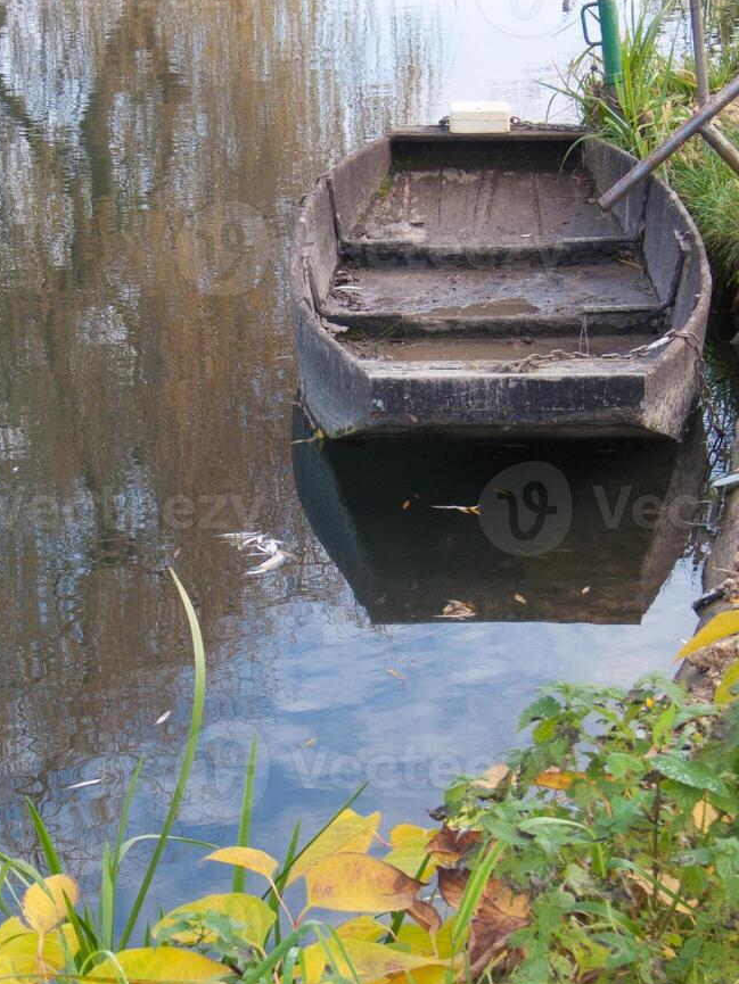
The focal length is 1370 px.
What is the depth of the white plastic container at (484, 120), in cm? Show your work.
Opposite edges: (448, 118), (512, 117)
Actual span ≈ 38.2 cm
Span in pixels = √((512 − 448)² + (118 − 117)²) = 64 px
Depth = focal length × actual span / span in pixels = 1370 × 38.2 / 64 = 817.7 cm
